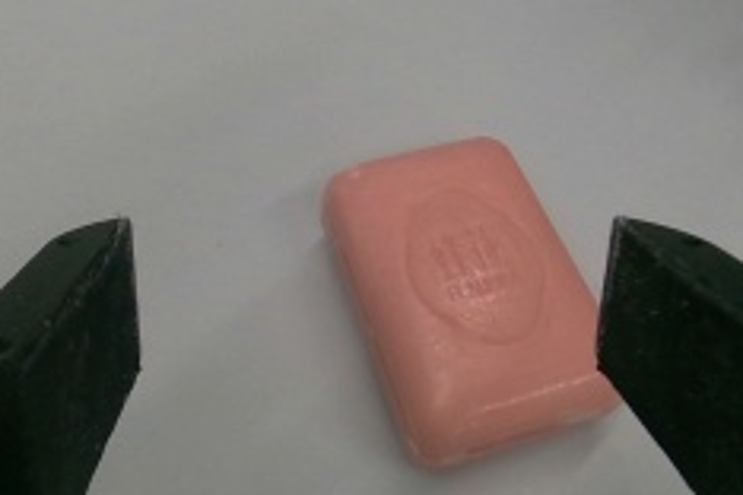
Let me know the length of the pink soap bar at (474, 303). 7.4 cm
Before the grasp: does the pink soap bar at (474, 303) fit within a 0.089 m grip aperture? yes
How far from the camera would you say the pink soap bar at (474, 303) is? 15.7 cm
